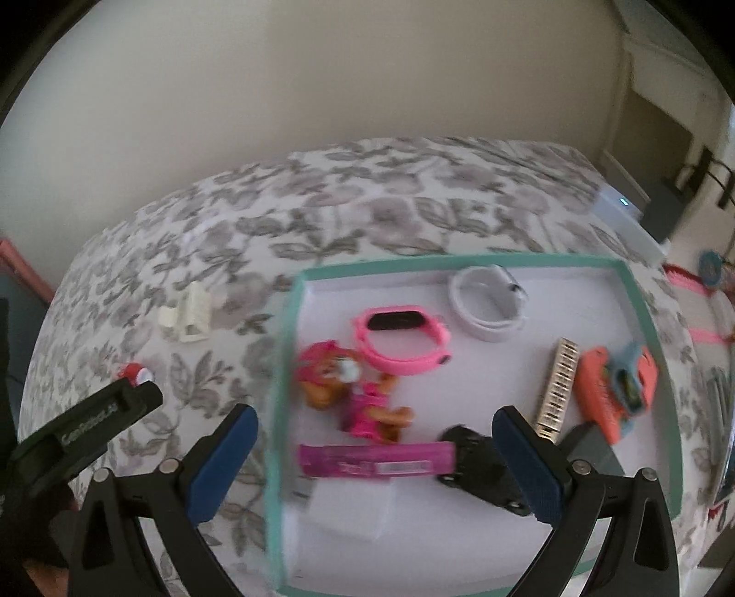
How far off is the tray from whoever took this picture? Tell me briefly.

0.132 meters or so.

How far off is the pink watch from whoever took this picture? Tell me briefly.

0.195 meters or so.

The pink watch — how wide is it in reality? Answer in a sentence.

That'd be about 0.062 meters.

